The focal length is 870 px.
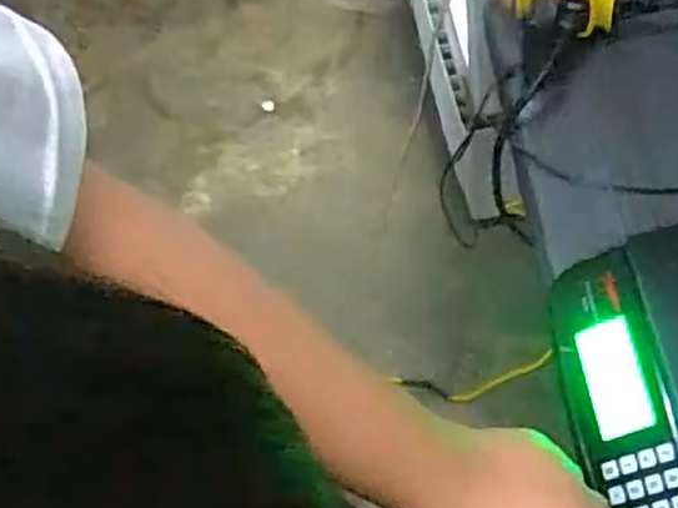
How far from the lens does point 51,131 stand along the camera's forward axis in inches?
13.01

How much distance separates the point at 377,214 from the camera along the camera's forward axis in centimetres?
152.0

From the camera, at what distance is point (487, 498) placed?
0.43m

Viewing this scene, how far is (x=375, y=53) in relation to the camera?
1676mm

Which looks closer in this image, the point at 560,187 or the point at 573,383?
the point at 573,383

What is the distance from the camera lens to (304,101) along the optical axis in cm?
160.2

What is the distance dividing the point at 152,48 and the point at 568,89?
1.23 metres

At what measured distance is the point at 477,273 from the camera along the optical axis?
4.524 feet

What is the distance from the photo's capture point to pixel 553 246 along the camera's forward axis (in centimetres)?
65.9

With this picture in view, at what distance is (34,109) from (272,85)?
4.366ft

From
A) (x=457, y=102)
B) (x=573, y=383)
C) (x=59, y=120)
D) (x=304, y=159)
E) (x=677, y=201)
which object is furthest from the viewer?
(x=304, y=159)

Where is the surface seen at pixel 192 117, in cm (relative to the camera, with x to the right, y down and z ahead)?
(-25.6, -24.7, 169.1)

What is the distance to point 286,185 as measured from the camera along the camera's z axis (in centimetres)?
159.1

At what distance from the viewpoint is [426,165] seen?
4.841 ft

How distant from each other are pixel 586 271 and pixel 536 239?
101mm

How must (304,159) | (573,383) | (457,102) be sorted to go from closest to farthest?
(573,383) < (457,102) < (304,159)

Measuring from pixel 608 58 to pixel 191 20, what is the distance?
1235 mm

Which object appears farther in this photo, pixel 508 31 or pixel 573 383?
pixel 508 31

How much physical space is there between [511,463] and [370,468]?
0.08 metres

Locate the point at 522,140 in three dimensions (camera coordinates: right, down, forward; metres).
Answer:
(0.145, -0.089, 0.673)

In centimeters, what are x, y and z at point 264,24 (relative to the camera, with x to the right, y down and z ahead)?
(-12.9, -42.9, 171.8)

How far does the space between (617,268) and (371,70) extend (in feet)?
3.57

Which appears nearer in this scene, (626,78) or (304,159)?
(626,78)
